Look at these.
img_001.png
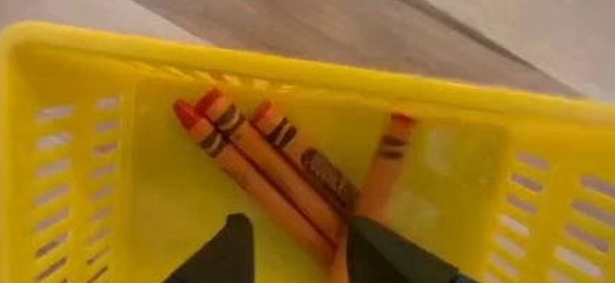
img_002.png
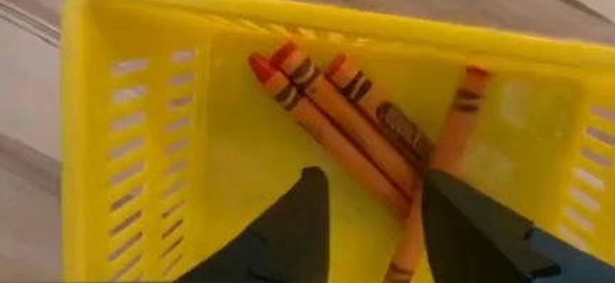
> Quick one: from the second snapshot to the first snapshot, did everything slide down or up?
down
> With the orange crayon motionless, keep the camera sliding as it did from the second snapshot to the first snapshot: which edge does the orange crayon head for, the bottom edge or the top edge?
the bottom edge
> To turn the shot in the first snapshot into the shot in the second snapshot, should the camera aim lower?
yes
